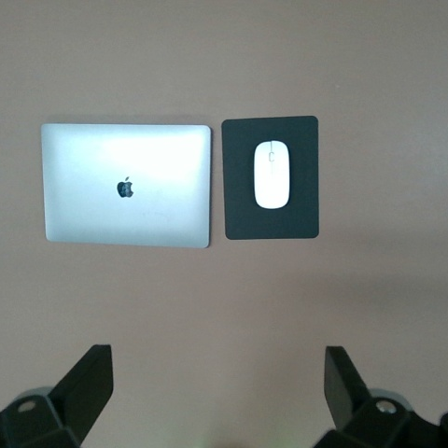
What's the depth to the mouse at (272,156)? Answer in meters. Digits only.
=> 0.612
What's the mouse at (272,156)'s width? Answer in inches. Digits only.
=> 2.3
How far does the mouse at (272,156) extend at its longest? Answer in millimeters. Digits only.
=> 115
